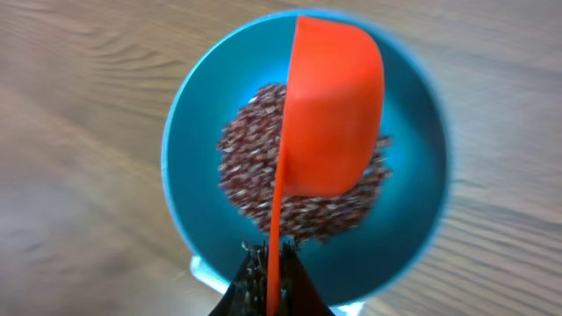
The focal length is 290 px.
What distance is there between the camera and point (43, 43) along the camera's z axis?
0.368 metres

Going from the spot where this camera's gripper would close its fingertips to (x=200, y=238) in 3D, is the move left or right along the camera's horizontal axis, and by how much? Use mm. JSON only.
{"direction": "left", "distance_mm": 51}

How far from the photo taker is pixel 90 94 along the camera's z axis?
0.341 metres

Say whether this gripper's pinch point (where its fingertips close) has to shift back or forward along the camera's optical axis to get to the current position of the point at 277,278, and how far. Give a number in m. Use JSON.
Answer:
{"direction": "back", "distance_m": 0.024}

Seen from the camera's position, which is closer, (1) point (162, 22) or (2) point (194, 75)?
(2) point (194, 75)

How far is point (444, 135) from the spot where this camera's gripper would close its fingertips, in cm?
10.0

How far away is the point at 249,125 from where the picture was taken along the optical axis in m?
0.217

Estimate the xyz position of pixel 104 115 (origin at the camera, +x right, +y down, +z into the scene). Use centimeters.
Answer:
(-20.7, -4.9, 33.5)

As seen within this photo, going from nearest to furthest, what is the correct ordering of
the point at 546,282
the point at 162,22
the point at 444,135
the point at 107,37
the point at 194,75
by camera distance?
the point at 444,135 < the point at 194,75 < the point at 546,282 < the point at 162,22 < the point at 107,37

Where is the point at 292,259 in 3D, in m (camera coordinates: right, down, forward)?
(0.004, 0.029, 0.080)

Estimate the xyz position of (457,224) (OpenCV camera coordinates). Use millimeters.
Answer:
(142, 53, 224)

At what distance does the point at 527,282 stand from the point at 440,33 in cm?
20.2

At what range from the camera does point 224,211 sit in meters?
0.214

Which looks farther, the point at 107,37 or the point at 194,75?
the point at 107,37

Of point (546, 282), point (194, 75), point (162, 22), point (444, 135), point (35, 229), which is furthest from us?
point (35, 229)

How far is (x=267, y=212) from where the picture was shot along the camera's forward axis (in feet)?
0.694

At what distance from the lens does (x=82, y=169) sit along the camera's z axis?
1.128 ft

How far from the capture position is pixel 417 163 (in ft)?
0.553

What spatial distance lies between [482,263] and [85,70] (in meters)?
0.454

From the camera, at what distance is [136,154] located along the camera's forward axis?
1.049 ft

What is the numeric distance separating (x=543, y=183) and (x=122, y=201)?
1.289 feet

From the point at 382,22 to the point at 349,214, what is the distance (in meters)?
0.167

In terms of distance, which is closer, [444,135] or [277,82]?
[444,135]

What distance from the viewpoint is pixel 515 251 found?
21.2cm

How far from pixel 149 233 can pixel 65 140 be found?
16.9cm

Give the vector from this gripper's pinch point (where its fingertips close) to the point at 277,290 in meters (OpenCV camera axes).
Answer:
(0.000, -0.003, -0.028)

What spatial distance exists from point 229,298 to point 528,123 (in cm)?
25.4
